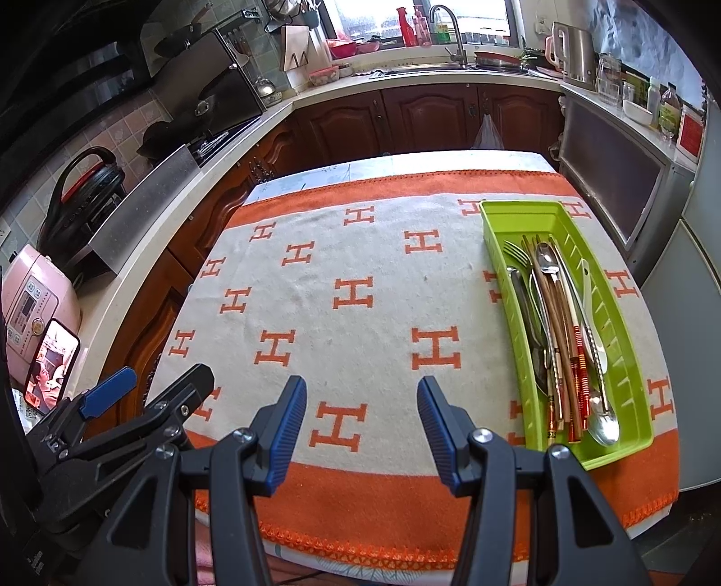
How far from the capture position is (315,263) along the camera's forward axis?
1.203ft

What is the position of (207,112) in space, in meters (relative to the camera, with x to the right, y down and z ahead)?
(-0.484, -0.625, 0.597)

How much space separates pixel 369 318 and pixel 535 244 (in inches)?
8.95

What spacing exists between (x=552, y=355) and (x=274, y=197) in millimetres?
561

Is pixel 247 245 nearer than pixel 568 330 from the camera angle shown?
No

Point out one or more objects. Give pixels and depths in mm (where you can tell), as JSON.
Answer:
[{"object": "worktop", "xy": [406, 160], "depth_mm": 492}, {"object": "cutlery tray", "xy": [631, 388]}, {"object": "blanket", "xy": [361, 293], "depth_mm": 318}]

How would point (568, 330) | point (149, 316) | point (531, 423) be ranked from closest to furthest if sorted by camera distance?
point (531, 423) < point (568, 330) < point (149, 316)

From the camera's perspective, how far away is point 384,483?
197mm

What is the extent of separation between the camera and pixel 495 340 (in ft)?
0.808

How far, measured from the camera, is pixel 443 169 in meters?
0.444

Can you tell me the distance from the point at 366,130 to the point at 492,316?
99.9cm

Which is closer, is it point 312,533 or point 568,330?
point 312,533

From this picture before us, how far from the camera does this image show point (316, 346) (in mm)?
291

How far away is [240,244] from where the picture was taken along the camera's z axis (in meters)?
0.448

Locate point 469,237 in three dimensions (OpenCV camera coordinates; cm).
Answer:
(14.0, -9.5, 32.9)

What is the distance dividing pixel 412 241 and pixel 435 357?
0.165 meters

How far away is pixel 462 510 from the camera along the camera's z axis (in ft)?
0.546

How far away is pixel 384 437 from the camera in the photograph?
0.724 ft
